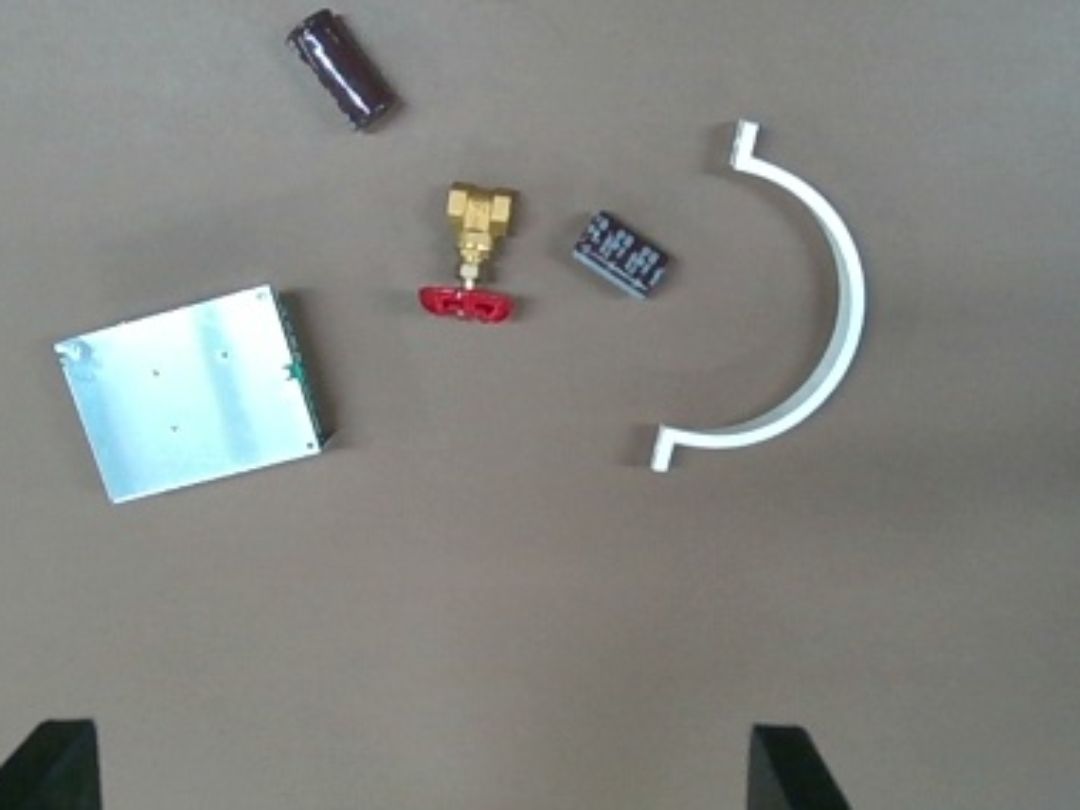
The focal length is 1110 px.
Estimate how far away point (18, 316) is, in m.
0.652
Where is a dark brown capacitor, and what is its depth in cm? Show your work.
Pixel: (322, 38)
Endpoints: (308, 20), (381, 118)
Apparent size = √((381 - 308)² + (118 - 20)²) = 122 px
Actual size ≈ 6.4 cm
Distance = focal length × actual size / apparent size = 1110 × 6.4 / 122 = 58.2 cm
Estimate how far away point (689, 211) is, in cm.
61.6
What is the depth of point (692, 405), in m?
0.638
